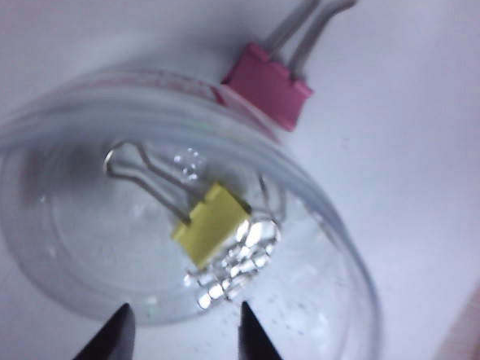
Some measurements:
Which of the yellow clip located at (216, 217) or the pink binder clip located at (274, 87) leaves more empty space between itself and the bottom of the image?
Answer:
the pink binder clip
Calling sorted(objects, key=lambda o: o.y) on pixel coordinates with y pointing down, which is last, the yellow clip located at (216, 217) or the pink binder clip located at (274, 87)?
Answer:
the yellow clip
